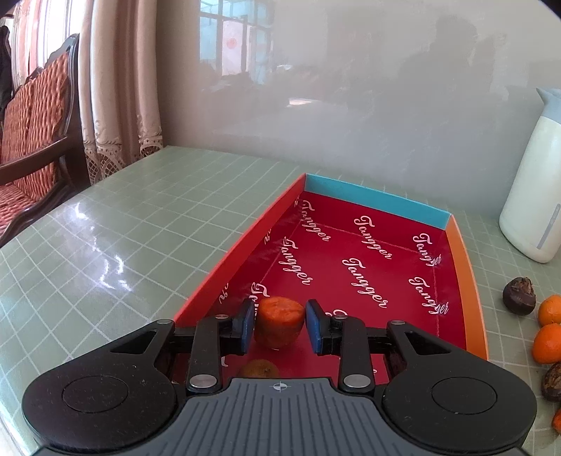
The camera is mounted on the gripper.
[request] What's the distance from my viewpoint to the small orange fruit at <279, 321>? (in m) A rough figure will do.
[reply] about 0.13 m
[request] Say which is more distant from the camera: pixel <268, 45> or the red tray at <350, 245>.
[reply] pixel <268, 45>
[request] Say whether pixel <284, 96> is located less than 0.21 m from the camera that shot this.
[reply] no
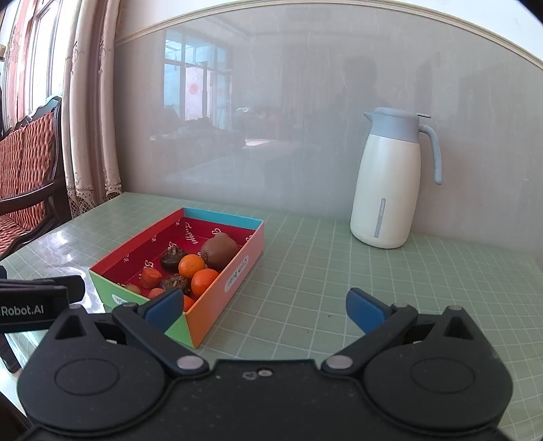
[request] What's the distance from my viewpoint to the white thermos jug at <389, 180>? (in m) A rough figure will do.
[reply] about 0.40 m
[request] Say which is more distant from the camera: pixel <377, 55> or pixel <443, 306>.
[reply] pixel <377, 55>
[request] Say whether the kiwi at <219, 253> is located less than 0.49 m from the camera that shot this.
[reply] yes
